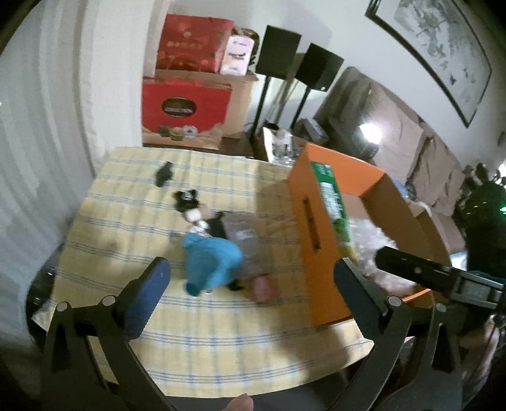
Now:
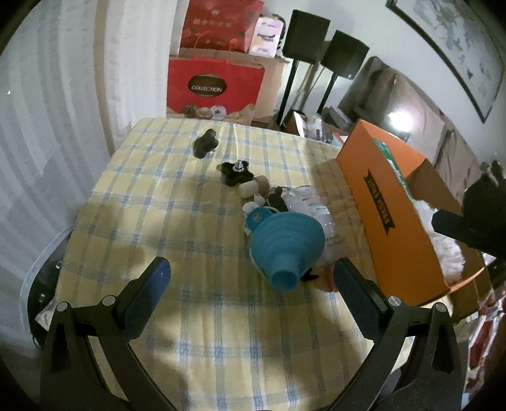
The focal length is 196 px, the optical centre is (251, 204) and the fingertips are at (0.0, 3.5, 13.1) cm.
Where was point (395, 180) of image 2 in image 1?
[323, 206]
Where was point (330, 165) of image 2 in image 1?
[277, 187]
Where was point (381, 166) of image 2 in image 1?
[314, 191]
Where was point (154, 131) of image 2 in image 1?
[125, 160]
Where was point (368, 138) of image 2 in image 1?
[307, 163]
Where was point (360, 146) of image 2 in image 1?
[301, 170]
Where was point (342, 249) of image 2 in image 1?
[271, 266]
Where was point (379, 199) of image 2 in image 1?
[310, 222]
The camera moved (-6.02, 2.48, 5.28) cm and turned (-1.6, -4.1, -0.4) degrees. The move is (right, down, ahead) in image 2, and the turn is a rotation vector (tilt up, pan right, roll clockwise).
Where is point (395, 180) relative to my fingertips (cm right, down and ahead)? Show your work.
In image 1: (323, 206)
Lens distortion: too large to triangulate
Depth by eye: about 18.6 cm
Right of the camera: about 17.2 cm
Down from the camera: about -2.8 cm
From the fingertips = (right, down, depth) - fingertips = (17.2, -2.8, 18.6) - (0.0, 3.5, 13.1) = (17.2, -6.3, 5.5) cm
Is that point where the fingertips would close? no
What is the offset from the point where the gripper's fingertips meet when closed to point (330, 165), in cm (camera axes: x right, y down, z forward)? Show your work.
In image 1: (277, 187)
Lens distortion: too large to triangulate
Depth by eye: about 32.1 cm
Right of the camera: about 13.8 cm
Down from the camera: about -6.9 cm
From the fingertips = (right, down, depth) - fingertips = (13.8, -6.9, 32.1) - (0.0, 3.5, 13.1) = (13.8, -10.4, 19.0) cm
Is that point where the fingertips would close? no
